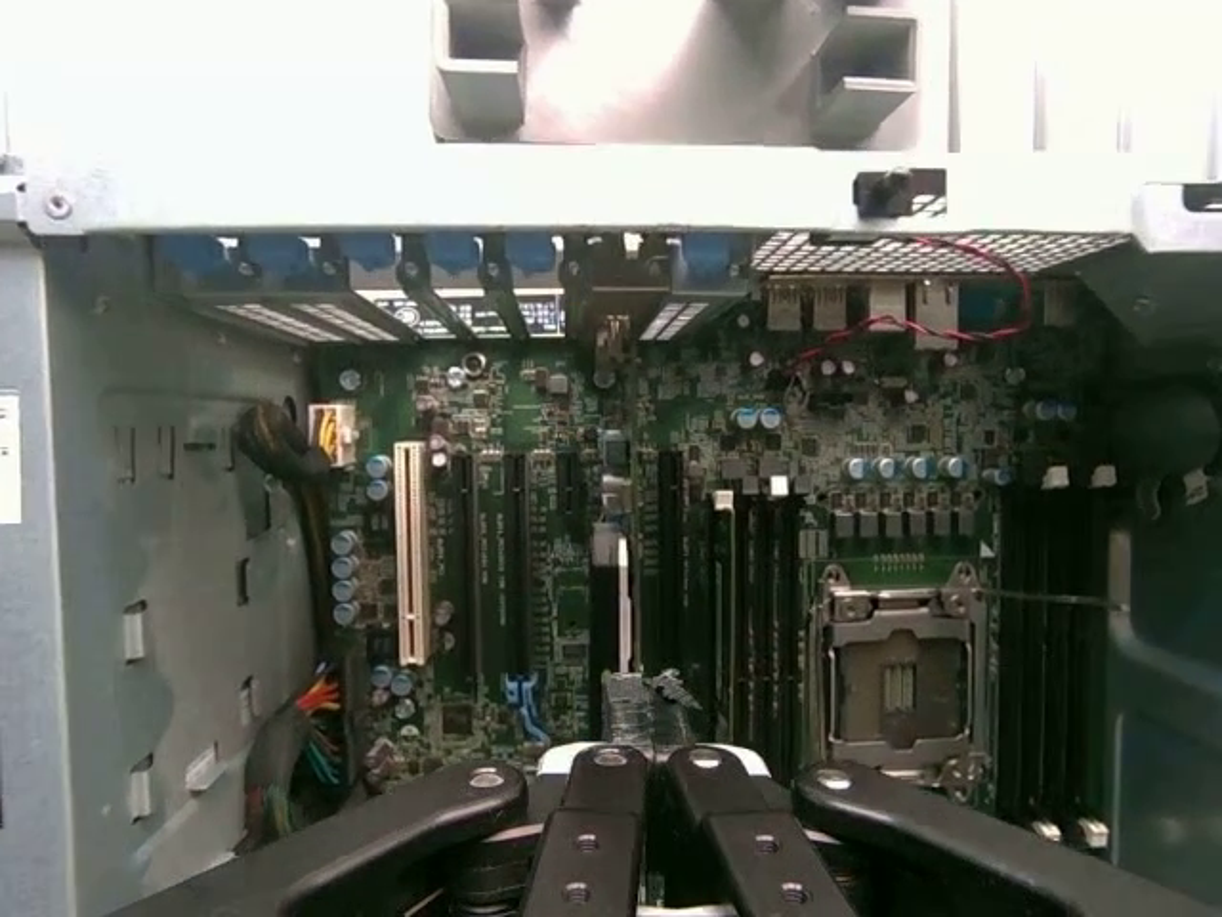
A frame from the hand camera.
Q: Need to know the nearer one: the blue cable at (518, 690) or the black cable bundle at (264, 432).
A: black cable bundle
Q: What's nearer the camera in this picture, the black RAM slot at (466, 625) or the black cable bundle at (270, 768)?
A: black cable bundle
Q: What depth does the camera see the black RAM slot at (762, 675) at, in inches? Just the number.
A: 12.0
